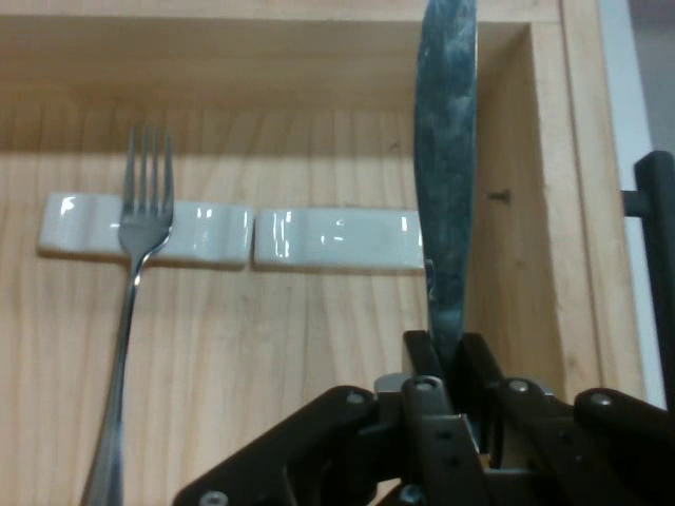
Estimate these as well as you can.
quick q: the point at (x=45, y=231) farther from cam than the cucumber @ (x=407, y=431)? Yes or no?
No cucumber in this image.

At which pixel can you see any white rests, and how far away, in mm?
(x=338, y=238), 349 millimeters

